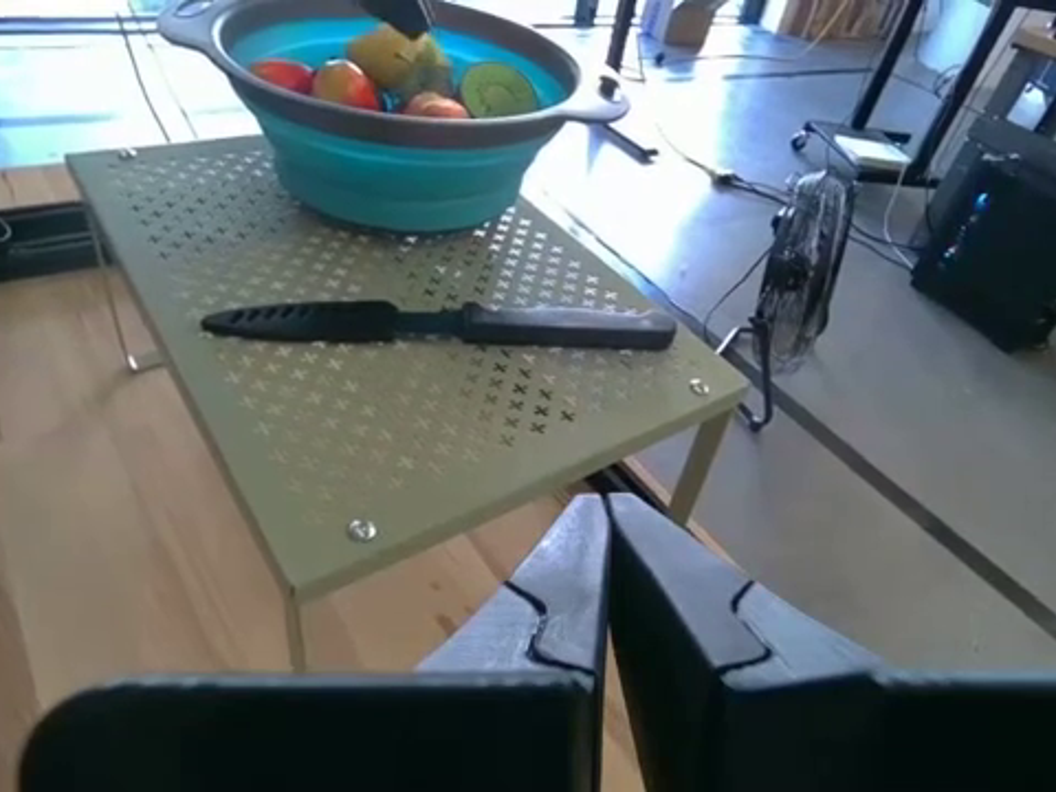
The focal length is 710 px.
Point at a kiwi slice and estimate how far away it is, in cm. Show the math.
Position in the image: (496, 89)
Endpoints: (460, 93), (532, 85)
Span in the image = √((532 - 460)² + (93 - 85)²) = 72 px
True span ≈ 4.5 cm
Depth = focal length · true span / span in the image = 710 · 4.5 / 72 = 44.4 cm
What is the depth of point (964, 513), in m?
1.829
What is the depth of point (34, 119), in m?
2.399
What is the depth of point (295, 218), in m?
0.379
